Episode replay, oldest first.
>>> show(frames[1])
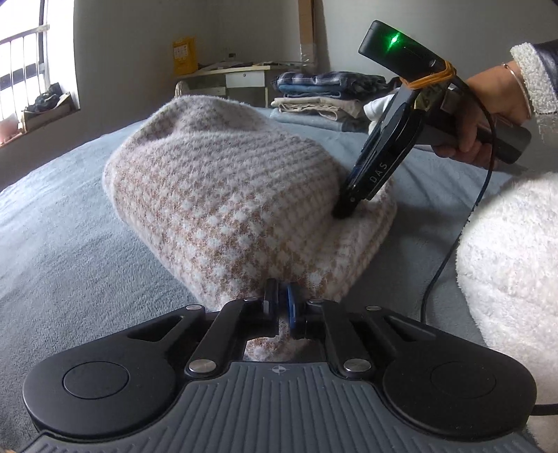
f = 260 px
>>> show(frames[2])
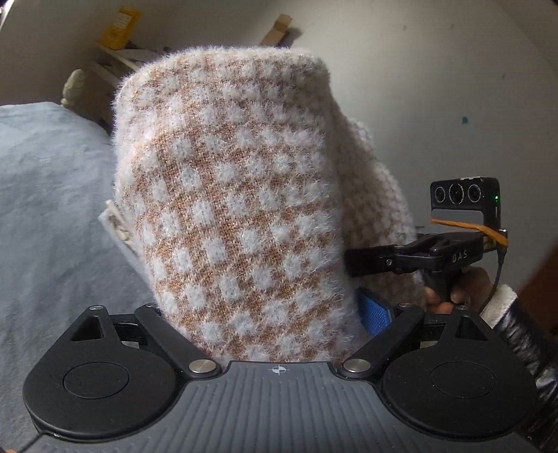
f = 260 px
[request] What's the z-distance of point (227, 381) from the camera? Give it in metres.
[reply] 0.06 metres
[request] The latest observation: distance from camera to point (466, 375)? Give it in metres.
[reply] 0.05 metres
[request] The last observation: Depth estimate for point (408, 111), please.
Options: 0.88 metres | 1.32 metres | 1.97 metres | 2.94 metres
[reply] 1.32 metres
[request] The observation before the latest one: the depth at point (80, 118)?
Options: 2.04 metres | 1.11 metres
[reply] 1.11 metres
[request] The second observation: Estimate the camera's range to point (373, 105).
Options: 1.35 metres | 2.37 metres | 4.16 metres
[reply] 1.35 metres
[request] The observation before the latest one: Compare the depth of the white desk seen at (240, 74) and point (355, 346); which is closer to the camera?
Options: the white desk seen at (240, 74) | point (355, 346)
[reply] point (355, 346)
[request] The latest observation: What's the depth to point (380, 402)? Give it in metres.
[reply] 0.05 metres
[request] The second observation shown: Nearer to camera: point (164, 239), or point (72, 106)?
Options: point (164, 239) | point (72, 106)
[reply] point (164, 239)
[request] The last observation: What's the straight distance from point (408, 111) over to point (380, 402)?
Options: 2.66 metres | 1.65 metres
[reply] 1.65 metres
